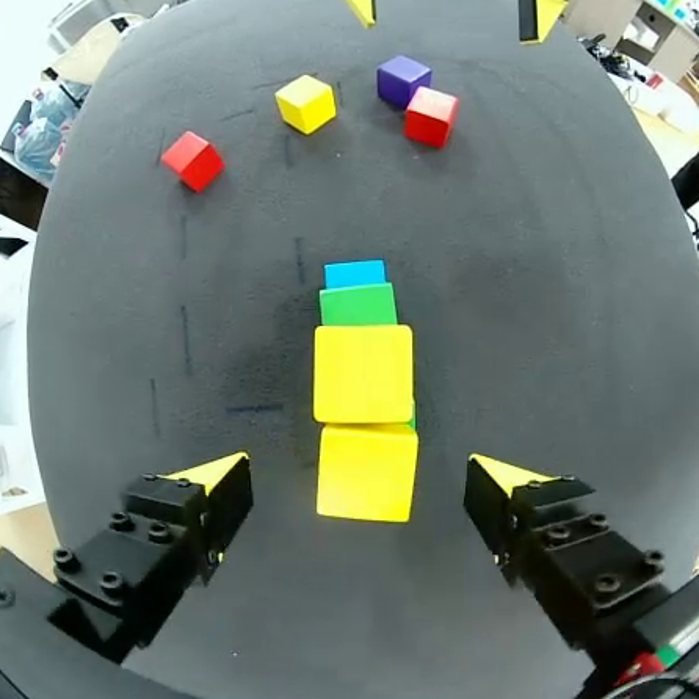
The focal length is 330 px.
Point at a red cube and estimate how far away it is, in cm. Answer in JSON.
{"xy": [193, 159], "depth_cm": 18.1}
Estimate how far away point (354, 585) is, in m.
0.17
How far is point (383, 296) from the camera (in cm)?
13.4
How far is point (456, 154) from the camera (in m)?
0.20
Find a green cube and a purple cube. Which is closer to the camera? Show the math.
Green cube: at (353, 306), depth ≈ 13.4 cm
Purple cube: at (402, 76), depth ≈ 18.2 cm
Compare the depths: 13.4 < 18.2
Closer: green cube
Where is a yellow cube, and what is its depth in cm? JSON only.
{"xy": [304, 102], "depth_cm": 18.2}
